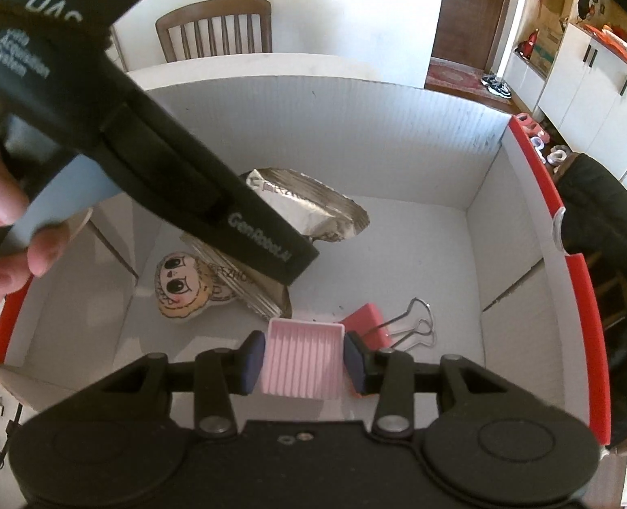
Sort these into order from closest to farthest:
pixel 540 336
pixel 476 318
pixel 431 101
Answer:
pixel 540 336 → pixel 431 101 → pixel 476 318

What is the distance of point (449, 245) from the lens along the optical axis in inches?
8.93

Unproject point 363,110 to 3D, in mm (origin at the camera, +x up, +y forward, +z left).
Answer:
(96, 183, -34)

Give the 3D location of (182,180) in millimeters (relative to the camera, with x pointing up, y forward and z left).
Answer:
(18, 67, 32)

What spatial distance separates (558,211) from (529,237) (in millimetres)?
28

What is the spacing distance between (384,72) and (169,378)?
1.269 metres

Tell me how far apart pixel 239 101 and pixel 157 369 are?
17.7cm

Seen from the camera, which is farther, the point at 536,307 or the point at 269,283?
the point at 269,283

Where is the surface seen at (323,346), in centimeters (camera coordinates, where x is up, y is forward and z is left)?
(-4.3, 13.8, -0.5)

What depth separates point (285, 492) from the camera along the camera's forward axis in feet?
0.123

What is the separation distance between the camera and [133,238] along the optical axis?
204 mm

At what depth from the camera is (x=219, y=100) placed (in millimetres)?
183

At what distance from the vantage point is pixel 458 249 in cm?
22.6

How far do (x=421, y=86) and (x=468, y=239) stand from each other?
1126 mm

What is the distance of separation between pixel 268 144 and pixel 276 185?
0.181 ft

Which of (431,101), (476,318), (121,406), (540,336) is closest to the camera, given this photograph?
(121,406)

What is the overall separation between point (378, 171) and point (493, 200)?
0.092m

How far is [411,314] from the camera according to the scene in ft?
0.648

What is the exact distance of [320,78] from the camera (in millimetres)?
168

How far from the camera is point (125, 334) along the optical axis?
0.187 m

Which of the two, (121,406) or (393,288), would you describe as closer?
(121,406)

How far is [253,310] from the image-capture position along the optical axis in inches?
7.50

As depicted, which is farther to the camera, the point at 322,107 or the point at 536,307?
the point at 322,107
